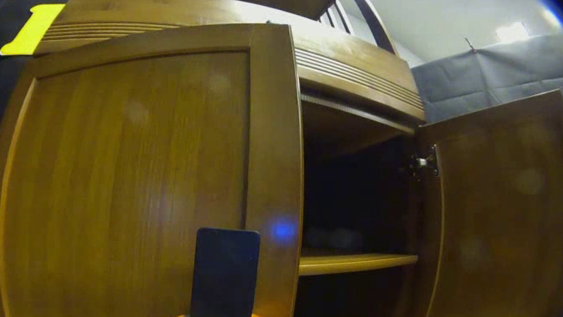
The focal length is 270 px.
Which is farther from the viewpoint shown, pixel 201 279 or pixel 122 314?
pixel 122 314

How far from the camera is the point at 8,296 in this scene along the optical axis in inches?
4.34

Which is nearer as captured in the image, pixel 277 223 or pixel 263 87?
pixel 277 223

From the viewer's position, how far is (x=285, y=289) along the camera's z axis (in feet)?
0.48

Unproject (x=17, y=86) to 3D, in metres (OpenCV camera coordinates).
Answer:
(-0.260, -0.103, 0.166)

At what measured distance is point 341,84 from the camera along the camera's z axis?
0.33 m

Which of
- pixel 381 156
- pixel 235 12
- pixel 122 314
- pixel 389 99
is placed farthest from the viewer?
pixel 381 156

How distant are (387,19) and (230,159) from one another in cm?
293.9

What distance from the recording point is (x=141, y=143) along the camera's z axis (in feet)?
0.54

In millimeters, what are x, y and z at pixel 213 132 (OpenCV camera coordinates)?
(-45, -21, 174)

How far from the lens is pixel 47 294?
0.12 meters

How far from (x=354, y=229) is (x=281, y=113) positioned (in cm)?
42.3

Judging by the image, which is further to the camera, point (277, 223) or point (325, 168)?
point (325, 168)

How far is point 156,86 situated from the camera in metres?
0.18

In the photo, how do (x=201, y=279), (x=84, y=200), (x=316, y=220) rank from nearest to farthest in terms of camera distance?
(x=201, y=279)
(x=84, y=200)
(x=316, y=220)

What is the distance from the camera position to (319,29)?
0.37 meters

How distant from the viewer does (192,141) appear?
170mm

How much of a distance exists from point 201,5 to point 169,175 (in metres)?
0.28

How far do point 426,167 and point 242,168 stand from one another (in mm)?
336

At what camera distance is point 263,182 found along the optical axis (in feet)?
0.55

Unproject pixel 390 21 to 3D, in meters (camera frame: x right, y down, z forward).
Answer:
(1.241, -1.622, 2.290)

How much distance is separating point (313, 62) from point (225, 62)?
0.549ft

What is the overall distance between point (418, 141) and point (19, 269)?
548mm
